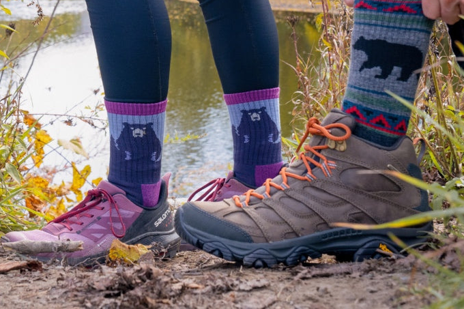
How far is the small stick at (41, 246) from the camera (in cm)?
140.7
